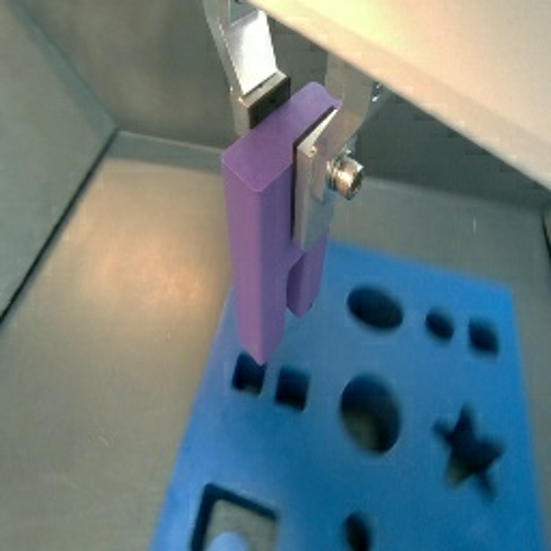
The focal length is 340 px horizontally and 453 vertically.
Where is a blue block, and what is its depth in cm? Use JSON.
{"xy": [390, 416], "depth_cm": 25.2}
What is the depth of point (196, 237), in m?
0.376
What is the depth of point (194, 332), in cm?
32.3
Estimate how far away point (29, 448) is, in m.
0.277
